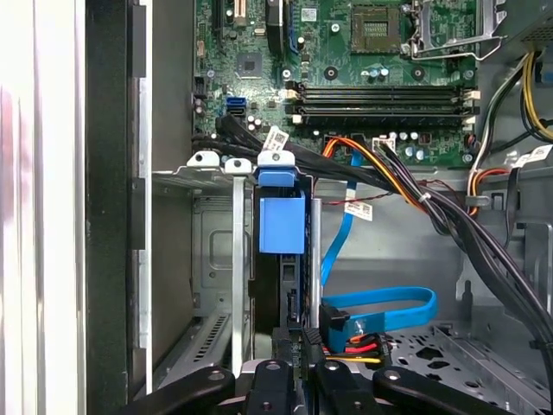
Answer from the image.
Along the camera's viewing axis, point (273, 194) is 16.3 cm out.
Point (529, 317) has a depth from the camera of 18.6 cm.
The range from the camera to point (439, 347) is 27.8 cm.
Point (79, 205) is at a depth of 32.7 cm.
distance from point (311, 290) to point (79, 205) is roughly 26.3 cm
